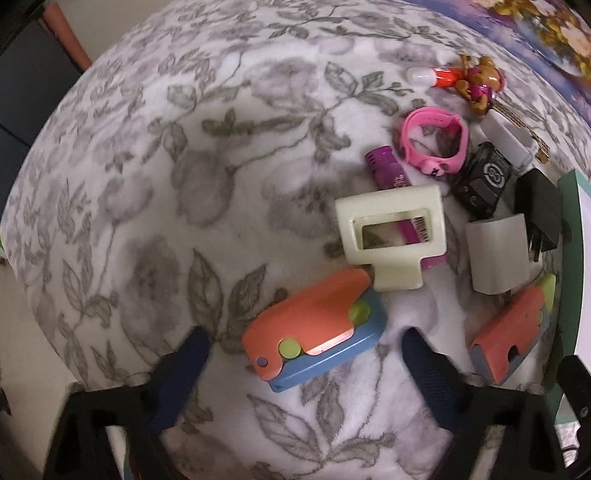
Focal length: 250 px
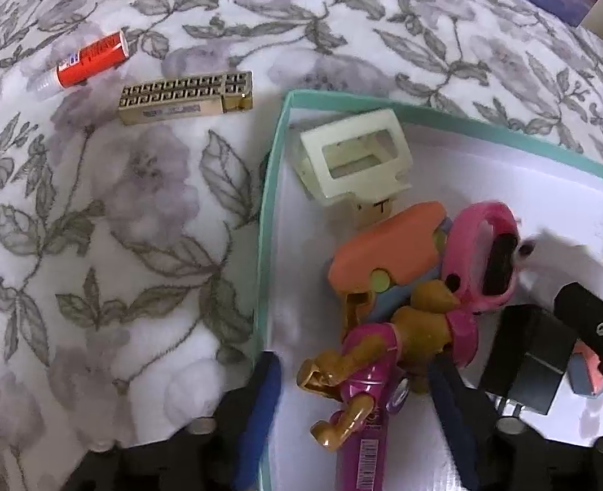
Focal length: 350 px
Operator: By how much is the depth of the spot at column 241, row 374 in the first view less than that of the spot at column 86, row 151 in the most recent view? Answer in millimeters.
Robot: 55 mm
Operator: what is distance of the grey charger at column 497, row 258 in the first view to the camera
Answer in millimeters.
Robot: about 102 mm
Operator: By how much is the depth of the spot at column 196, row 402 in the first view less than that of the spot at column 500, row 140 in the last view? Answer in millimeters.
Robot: 60 mm
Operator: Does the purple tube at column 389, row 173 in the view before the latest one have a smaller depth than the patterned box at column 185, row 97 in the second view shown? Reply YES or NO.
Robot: YES
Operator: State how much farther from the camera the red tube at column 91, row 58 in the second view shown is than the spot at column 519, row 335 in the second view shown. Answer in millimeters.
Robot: about 35 mm
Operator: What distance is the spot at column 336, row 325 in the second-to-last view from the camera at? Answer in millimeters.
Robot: about 108 mm
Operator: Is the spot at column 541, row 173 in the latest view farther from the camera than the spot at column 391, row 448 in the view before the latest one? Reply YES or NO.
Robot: YES
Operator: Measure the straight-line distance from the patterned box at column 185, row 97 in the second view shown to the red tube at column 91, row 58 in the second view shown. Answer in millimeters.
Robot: about 90 mm
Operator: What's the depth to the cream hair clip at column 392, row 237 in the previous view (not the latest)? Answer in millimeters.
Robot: about 137 mm
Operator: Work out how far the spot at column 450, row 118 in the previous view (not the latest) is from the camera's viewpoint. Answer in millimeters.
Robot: about 142 mm
